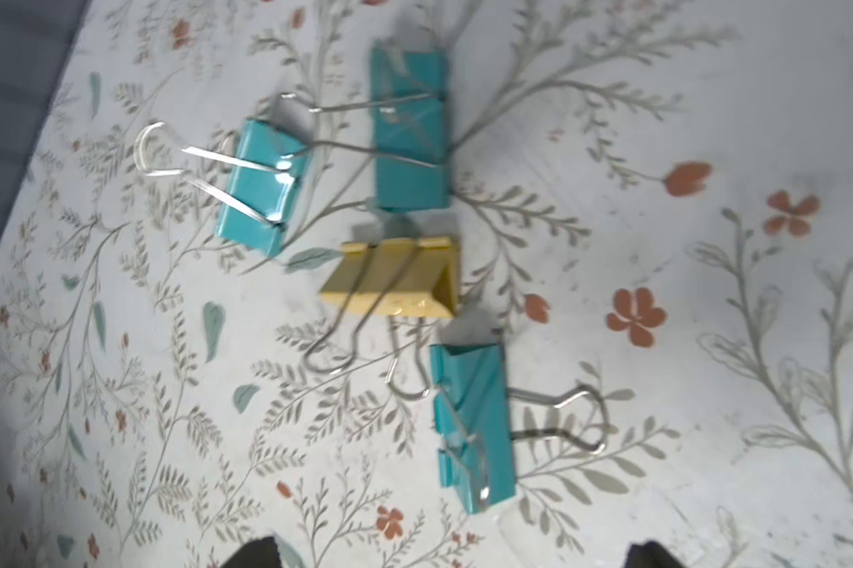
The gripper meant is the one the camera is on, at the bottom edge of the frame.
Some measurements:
**Question:** With depth held fixed, what translation aligns the gripper with the yellow clip at column 396, row 287? Report lengths in cm. Format: JSON Use signs: + is left and up.
**Answer:** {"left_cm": 2.2, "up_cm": 2.3}

**Question:** whats the distance to the teal clip at column 468, row 425 from the gripper fingers
Report lengths in cm. Format: JSON
**Answer:** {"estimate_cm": 5.8}

**Question:** What forward distance along the gripper's pointing direction separates the fingertips from the yellow clip at column 396, row 287? Report lengths in cm. Format: JSON
**Answer:** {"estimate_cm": 8.1}

